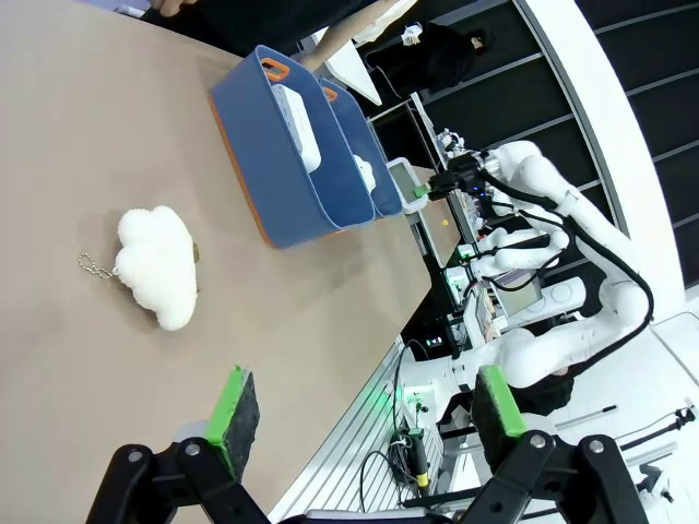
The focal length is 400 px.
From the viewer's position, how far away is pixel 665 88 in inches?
105.19

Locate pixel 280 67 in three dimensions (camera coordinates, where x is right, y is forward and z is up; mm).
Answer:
(-108, 557, 313)

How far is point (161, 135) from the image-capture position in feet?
1.27

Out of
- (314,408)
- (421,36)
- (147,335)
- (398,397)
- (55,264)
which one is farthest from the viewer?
(421,36)

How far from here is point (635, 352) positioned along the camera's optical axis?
287.3cm

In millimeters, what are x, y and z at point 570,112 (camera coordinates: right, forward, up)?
(2192, 3291, 1535)

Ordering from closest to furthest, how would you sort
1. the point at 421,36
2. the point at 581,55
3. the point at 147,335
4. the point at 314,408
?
the point at 147,335 < the point at 314,408 < the point at 421,36 < the point at 581,55

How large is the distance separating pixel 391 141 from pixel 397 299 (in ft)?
10.72

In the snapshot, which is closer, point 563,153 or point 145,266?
point 145,266

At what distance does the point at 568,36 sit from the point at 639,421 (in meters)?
3.51

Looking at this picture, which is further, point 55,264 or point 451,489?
point 451,489

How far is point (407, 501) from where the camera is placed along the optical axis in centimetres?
75.2

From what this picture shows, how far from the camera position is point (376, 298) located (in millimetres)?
774

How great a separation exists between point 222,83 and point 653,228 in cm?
403.6

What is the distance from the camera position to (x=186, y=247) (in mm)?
326

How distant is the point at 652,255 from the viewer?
10.089ft

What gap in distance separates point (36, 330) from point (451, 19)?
438.9cm

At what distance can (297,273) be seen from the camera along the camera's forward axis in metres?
0.55

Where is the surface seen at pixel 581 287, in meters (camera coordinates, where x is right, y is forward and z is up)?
(2.213, 3.330, -0.188)

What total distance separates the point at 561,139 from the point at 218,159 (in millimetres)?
3909

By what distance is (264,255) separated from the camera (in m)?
0.50

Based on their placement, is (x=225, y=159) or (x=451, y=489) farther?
(x=451, y=489)

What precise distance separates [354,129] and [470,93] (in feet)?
11.21
